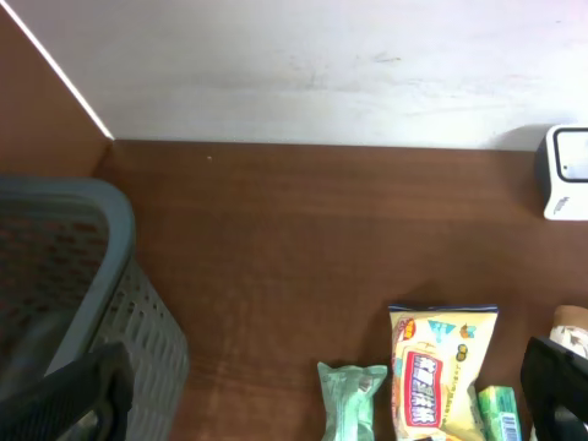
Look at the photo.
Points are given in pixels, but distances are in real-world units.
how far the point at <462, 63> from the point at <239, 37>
320 millimetres
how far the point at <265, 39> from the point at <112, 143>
404 millimetres
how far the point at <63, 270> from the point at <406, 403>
418 millimetres
